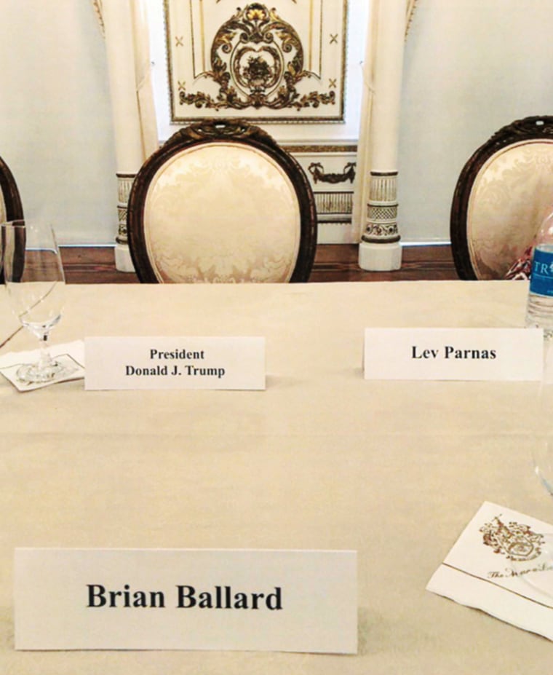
Guess how far the surface at (454, 382) is from the lens. Give it in metres.
Answer:
The camera sees the surface at (454, 382) at a depth of 2.21 m.
Guess how far the carved wooden chair frame at (215, 137) is from the lens. Give it in metres.
Answer:
The camera sees the carved wooden chair frame at (215, 137) at a depth of 2.89 m.
Guess how far the surface at (213, 424) is from the lens. Give it in metres.
Answer:
The camera sees the surface at (213, 424) at a depth of 2.11 m.
Guess how far the surface at (300, 509) is from the lens. Give it in metres.
Answer:
The camera sees the surface at (300, 509) at a depth of 1.96 m.
